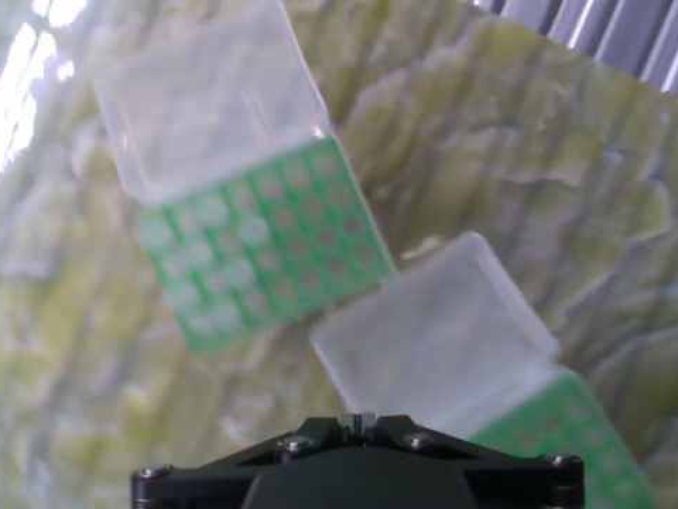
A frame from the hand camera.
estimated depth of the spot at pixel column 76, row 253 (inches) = 20
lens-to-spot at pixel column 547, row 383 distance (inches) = 14
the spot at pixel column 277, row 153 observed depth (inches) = 14
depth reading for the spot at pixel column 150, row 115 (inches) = 19
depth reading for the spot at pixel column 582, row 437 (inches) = 14
